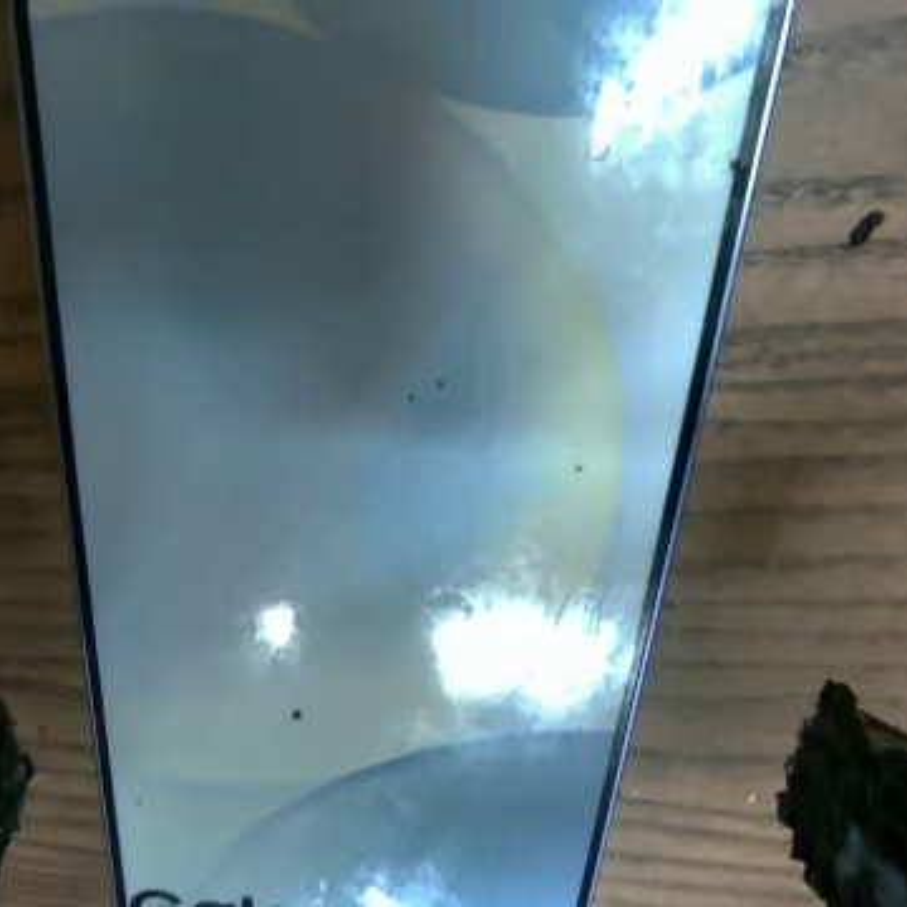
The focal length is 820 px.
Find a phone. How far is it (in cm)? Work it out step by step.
Position in the image: (369, 454)
Edge pixels: (64, 453), (694, 453)
Span in the image = 694 - 64 = 630 px
Physical span: about 7.5 cm
Depth = focal length * physical span / span in the image = 820 * 7.5 / 630 = 9.8 cm
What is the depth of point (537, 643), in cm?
10.7
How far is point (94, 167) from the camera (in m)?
0.084
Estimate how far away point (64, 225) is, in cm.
8.7
